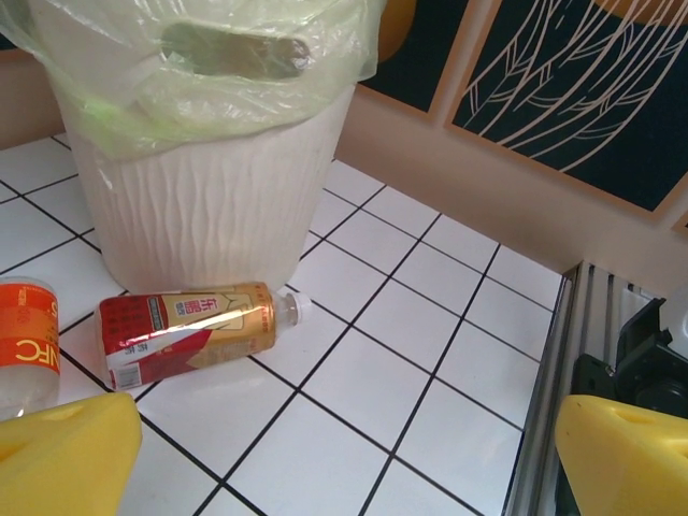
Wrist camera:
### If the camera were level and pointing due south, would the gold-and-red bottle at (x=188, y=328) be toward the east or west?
east

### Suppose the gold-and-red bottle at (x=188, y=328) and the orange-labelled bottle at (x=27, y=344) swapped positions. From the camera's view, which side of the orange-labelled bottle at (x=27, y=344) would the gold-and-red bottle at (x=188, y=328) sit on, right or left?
left

